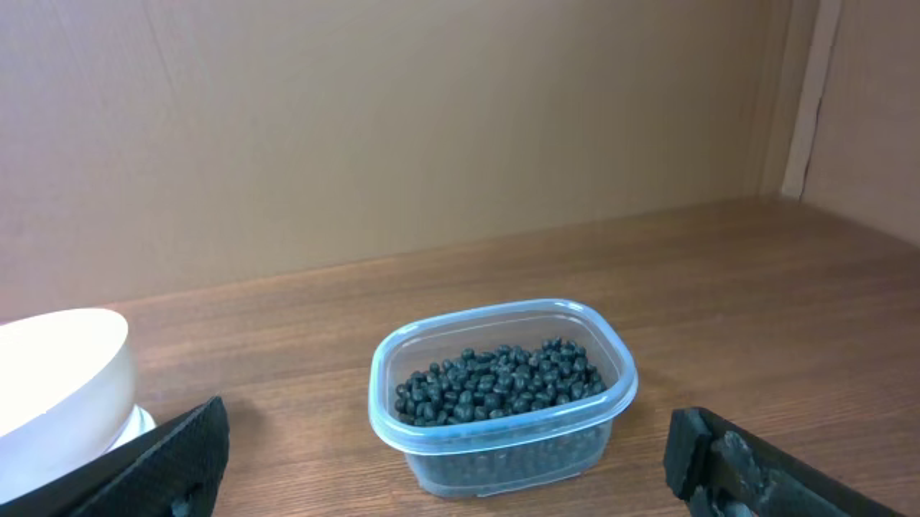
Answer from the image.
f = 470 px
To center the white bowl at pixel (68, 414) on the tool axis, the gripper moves 23 cm to the left and 12 cm down.
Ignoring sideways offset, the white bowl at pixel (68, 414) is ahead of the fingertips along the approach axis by 13 cm.
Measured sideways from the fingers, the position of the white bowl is 23 cm to the left.
